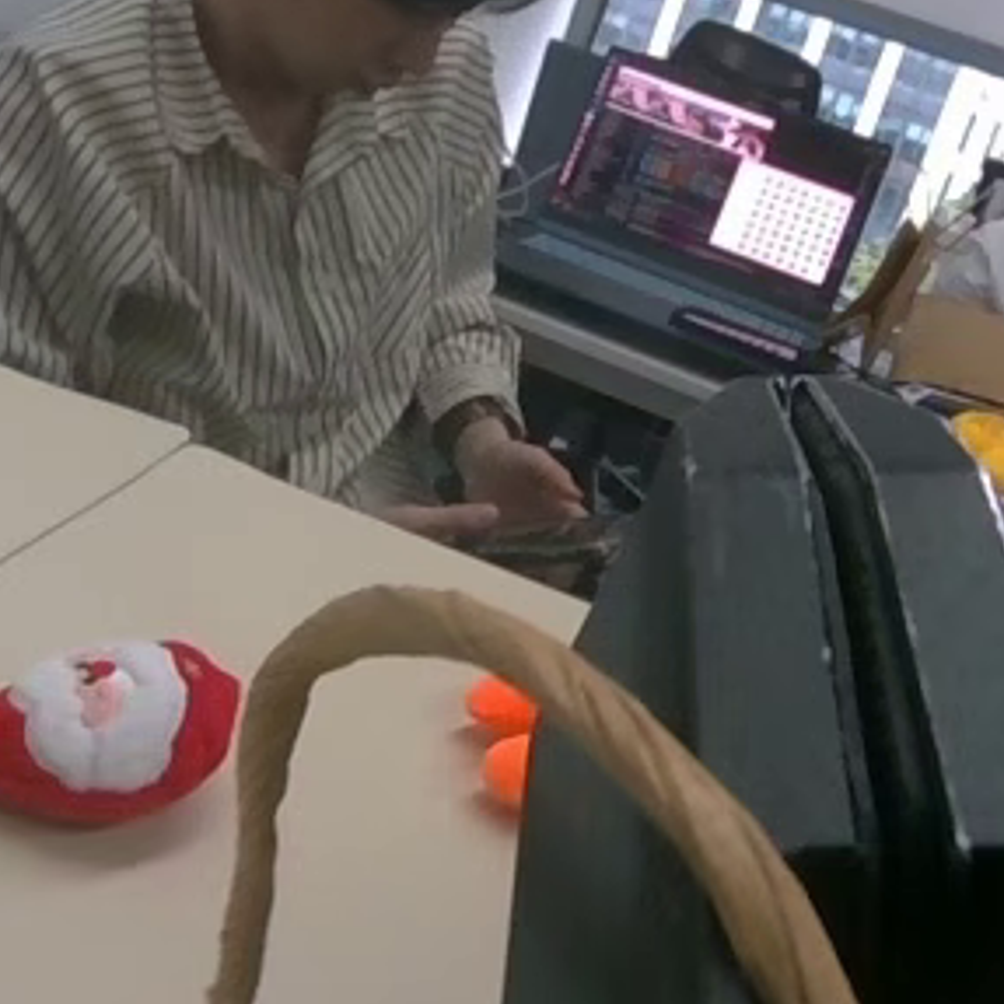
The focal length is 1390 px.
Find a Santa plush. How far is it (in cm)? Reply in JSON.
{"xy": [106, 732], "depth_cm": 40.6}
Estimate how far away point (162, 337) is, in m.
1.076
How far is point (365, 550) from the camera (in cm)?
68.2
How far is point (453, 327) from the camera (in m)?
1.216
